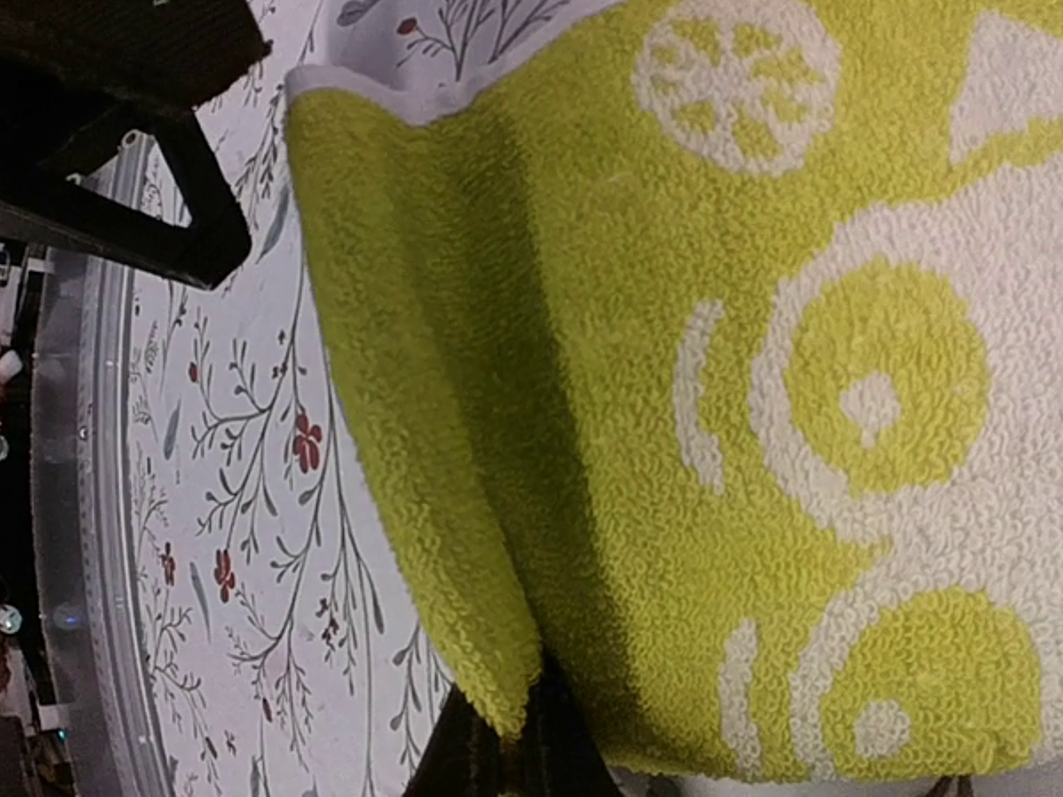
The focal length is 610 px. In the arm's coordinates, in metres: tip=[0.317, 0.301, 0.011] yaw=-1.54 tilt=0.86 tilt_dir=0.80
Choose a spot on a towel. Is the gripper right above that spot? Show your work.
Towel: at (691, 291)
Spot straight below the gripper: (511, 676)
Offset right in the picture ≈ 0.036 m
Offset up in the picture ≈ 0.059 m
Picture right, in the arm's axes = (cos(yaw), sin(yaw)) = (cos(-1.54), sin(-1.54)) = (0.031, -1.000)
Picture up, in the arm's axes = (-sin(yaw), cos(yaw)) = (1.000, 0.031)
Move = offset right · picture right + offset up · picture up = 0.036 · (0.031, -1.000) + 0.059 · (1.000, 0.031) = (0.060, -0.034) m
New position = tip + move = (0.317, 0.301) + (0.060, -0.034) = (0.377, 0.267) m
Length of the move = √(0.060² + (-0.034)²) = 0.069 m
Lined up (within 0.02 m)? 0.069 ≥ 0.02, so no
